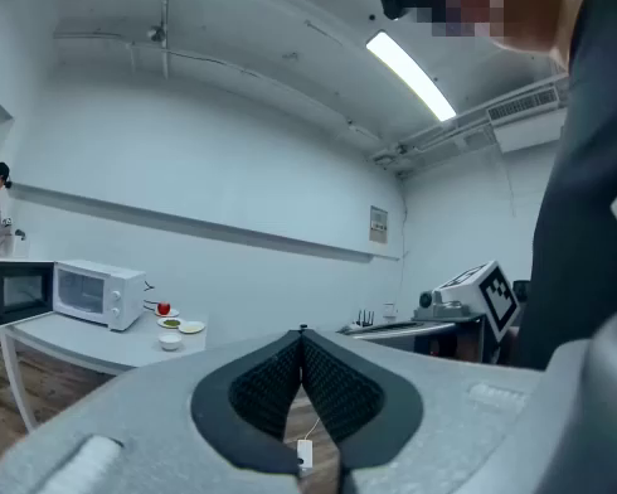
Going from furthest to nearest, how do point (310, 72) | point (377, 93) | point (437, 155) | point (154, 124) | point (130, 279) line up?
1. point (437, 155)
2. point (377, 93)
3. point (310, 72)
4. point (154, 124)
5. point (130, 279)

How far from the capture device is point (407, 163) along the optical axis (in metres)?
2.976

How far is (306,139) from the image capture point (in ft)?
7.737

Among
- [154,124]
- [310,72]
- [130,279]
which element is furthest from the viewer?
[310,72]

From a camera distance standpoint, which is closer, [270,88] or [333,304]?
[270,88]

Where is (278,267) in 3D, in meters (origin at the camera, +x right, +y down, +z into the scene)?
(-0.352, 0.249, 2.245)

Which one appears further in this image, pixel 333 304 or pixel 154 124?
pixel 333 304

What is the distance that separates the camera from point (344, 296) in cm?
272.4

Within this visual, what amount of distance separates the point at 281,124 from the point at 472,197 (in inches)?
115.26

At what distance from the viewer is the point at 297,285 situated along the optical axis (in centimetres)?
235.4

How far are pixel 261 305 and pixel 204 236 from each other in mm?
995

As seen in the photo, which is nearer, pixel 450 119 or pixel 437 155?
pixel 450 119

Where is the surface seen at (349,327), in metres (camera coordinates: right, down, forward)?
(0.594, 1.165, 2.636)

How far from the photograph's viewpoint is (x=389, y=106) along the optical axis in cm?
209.0

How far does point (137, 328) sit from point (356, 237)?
2581 mm

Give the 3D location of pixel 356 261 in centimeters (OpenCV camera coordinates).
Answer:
(74.0, 22.4, 286.2)

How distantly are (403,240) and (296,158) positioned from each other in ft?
7.814

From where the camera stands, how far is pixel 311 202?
2.339 m

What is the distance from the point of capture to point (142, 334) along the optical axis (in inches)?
26.34

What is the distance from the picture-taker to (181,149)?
1603 millimetres

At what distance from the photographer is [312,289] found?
246.0cm

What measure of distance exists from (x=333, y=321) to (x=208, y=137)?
9.220 feet

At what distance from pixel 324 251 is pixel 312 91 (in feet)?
6.757
